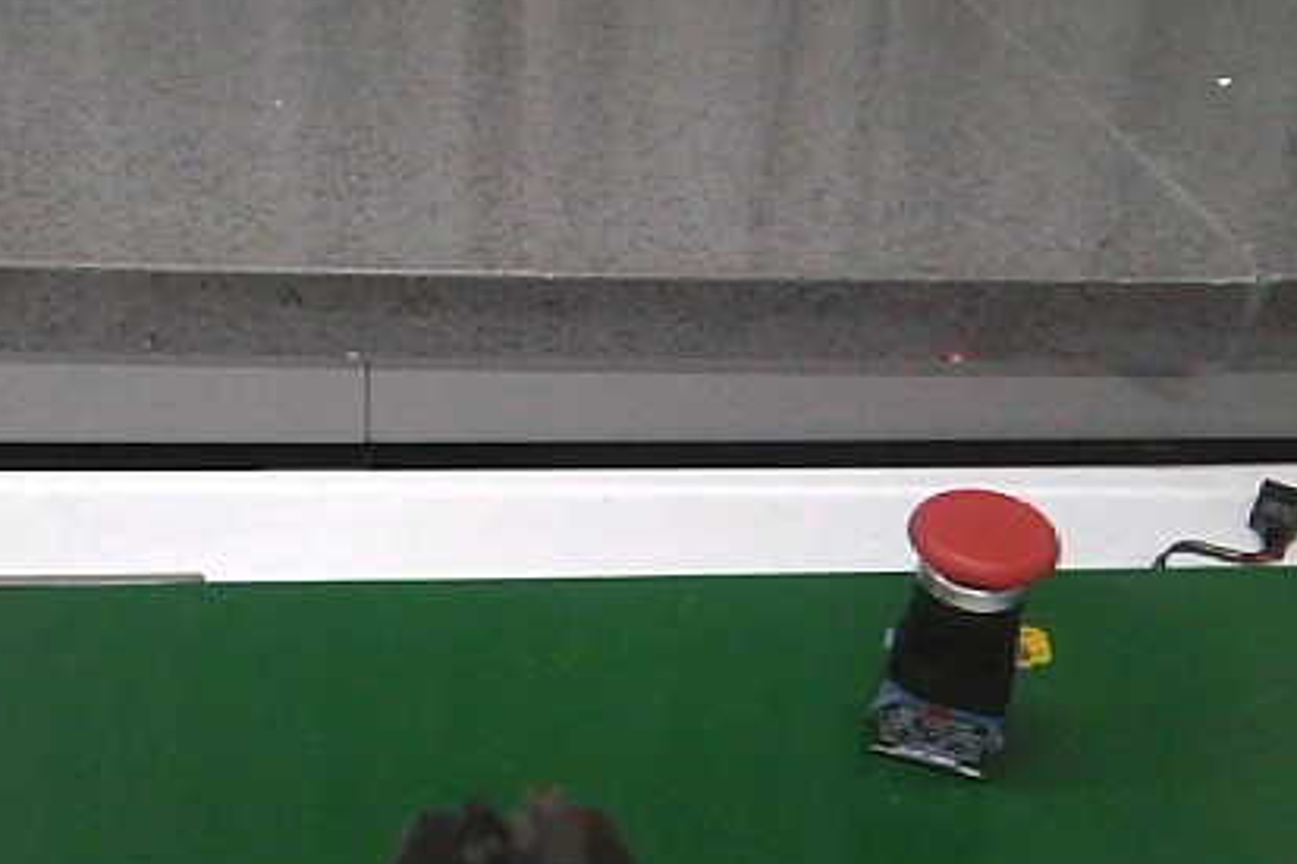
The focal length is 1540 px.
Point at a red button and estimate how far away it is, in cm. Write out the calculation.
Position in the image: (987, 541)
Edges: (912, 540), (1056, 540)
Size in pixels = 1056 − 912 = 144 px
Actual size ≈ 3.9 cm
Depth = focal length × actual size / size in pixels = 1540 × 3.9 / 144 = 41.7 cm
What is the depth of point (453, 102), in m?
0.780
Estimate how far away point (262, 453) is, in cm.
67.7
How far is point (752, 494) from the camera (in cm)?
67.5
